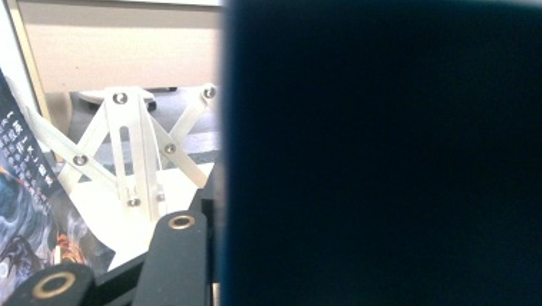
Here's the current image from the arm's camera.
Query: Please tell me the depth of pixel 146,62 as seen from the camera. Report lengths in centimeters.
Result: 133.1 centimeters
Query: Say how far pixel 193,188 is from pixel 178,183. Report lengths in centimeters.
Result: 2.2 centimeters
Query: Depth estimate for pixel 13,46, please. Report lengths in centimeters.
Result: 108.3 centimeters
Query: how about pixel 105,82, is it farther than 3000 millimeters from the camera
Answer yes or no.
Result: No
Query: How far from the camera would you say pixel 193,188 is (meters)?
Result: 0.378 meters
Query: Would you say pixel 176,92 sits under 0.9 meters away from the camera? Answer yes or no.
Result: No
